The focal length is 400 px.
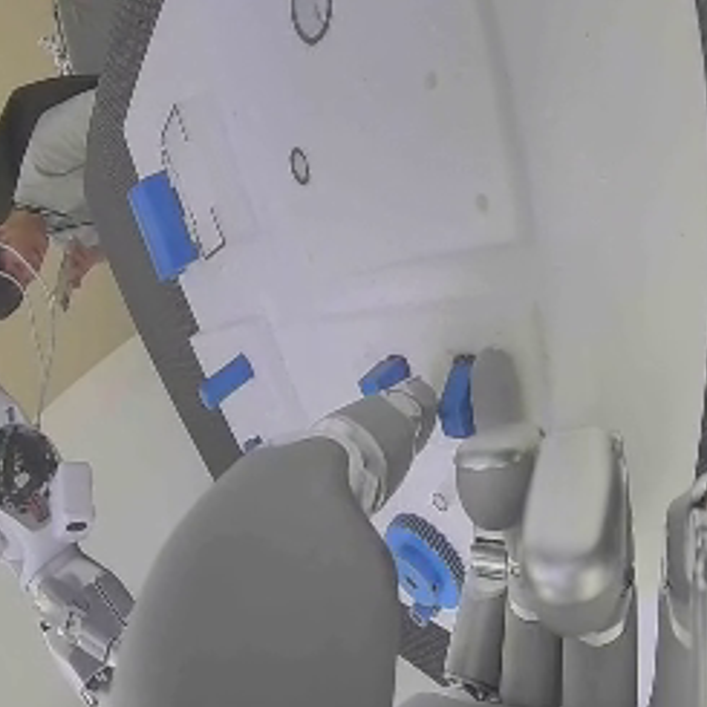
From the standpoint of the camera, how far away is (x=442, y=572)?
0.662ft

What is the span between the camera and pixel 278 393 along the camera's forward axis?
0.265 meters

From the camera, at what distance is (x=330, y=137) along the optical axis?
0.480ft

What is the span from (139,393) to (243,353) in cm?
139.4

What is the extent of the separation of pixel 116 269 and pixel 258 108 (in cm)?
54.7

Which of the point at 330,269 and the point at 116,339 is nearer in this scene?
the point at 330,269

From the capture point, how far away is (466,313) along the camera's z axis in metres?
0.129

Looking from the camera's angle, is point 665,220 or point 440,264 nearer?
point 665,220

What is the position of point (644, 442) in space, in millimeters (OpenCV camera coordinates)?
(90, 18, 98)

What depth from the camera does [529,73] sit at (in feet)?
0.291

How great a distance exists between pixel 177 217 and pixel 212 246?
0.245 ft

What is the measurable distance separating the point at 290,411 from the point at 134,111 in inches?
9.76

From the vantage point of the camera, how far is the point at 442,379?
14.6cm

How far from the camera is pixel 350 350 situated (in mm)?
190

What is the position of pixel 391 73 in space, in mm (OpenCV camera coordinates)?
(9, -71, 117)

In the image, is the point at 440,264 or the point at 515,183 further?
the point at 440,264

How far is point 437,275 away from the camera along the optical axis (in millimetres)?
133
